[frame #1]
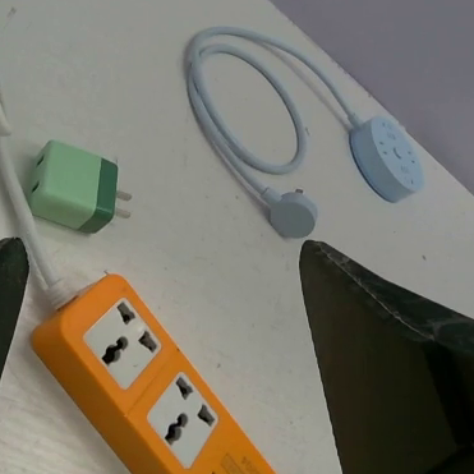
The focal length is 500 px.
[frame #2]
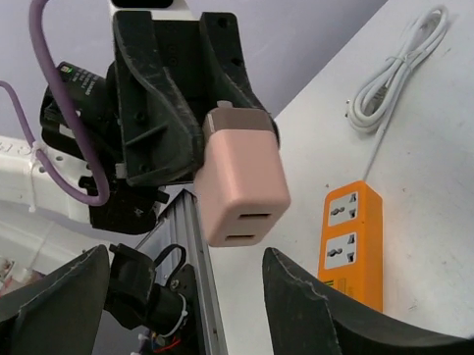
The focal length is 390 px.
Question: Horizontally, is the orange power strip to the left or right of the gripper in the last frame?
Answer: right

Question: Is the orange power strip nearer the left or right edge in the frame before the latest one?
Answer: left

